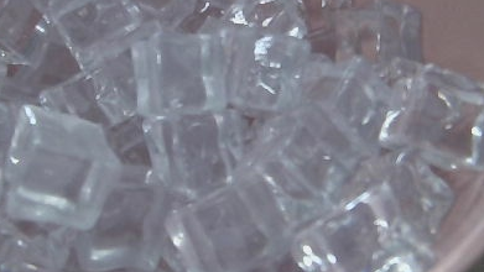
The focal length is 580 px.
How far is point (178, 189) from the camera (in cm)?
15.0
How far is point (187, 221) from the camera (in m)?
0.136
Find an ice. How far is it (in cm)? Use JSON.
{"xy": [63, 168], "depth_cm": 13.5}
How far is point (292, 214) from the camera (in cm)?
13.4
